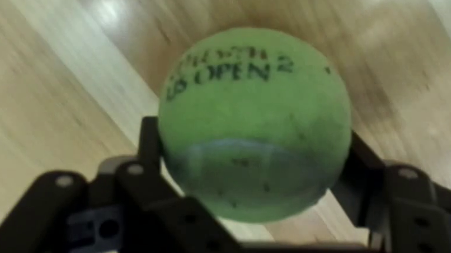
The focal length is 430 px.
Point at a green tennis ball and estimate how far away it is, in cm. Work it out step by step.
Position in the image: (255, 110)
Opposite edges: (157, 125), (351, 125)
Span in the image = 351 - 157 = 194 px
Actual span ≈ 5.8 cm
Distance = focal length · actual span / span in the image = 430 · 5.8 / 194 = 12.9 cm
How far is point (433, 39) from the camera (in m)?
0.156
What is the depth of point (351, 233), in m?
0.207
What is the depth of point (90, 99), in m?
0.206
